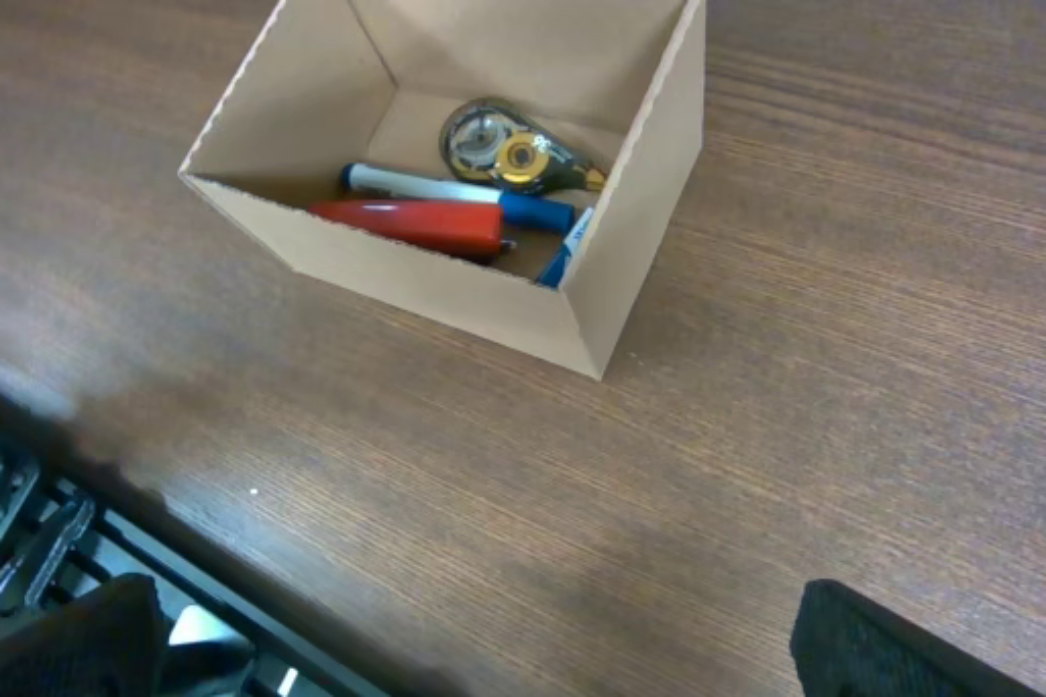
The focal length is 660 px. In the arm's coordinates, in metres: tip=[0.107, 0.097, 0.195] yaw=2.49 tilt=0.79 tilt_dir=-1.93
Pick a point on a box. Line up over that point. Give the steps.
Box: pixel (361, 68)
Where the gripper would land: (616, 592)
Offset right in the picture ≈ -0.121 m
Offset up in the picture ≈ 0.275 m
Picture right, in the arm's axes = (cos(yaw), sin(yaw)) = (cos(2.49), sin(2.49)) = (-0.795, 0.606)
Picture up, in the arm's axes = (-sin(yaw), cos(yaw)) = (-0.606, -0.795)
Move = offset right × picture right + offset up × picture up = -0.121 × (-0.795, 0.606) + 0.275 × (-0.606, -0.795) = (-0.070, -0.292) m
Target = tip + move = (0.107, 0.097) + (-0.070, -0.292) = (0.037, -0.195) m
Length of the move = √((-0.070)² + (-0.292)²) = 0.300 m
Already lined up (within 0.02 m)? 0.300 ≥ 0.02, so no
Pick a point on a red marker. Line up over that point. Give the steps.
Red marker: pixel (453, 227)
Where the gripper would land: (616, 592)
Offset right in the picture ≈ -0.066 m
Offset up in the picture ≈ 0.169 m
Picture right, in the arm's axes = (cos(yaw), sin(yaw)) = (cos(2.49), sin(2.49)) = (-0.795, 0.606)
Picture up, in the arm's axes = (-sin(yaw), cos(yaw)) = (-0.606, -0.795)
Move = offset right × picture right + offset up × picture up = -0.066 × (-0.795, 0.606) + 0.169 × (-0.606, -0.795) = (-0.050, -0.174) m
Target = tip + move = (0.107, 0.097) + (-0.050, -0.174) = (0.057, -0.077) m
Length of the move = √((-0.050)² + (-0.174)²) = 0.181 m
Already lined up (within 0.02 m)? 0.181 ≥ 0.02, so no
